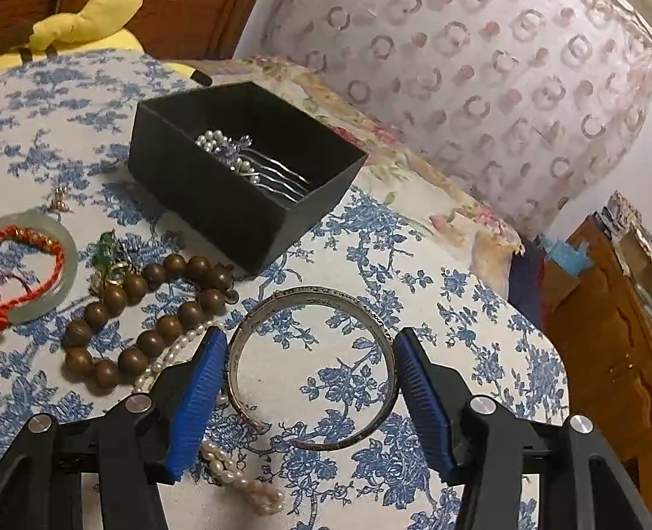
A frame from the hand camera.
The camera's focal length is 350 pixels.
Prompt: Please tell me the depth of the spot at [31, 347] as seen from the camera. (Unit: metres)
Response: From where the picture was taken, the spot at [31, 347] is about 0.120 m away.

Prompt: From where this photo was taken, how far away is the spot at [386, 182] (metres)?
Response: The distance between the camera and the spot at [386, 182] comes out to 1.080 m.

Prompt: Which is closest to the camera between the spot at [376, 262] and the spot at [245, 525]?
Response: Looking at the spot at [376, 262] and the spot at [245, 525], what sits nearer the lens is the spot at [245, 525].

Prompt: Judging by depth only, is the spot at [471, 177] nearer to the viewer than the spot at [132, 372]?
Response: No

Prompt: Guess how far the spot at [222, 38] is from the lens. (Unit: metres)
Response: The spot at [222, 38] sits 1.159 m from the camera.

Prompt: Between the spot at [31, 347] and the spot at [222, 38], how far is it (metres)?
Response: The direct distance between the spot at [222, 38] and the spot at [31, 347] works out to 1.430 m.

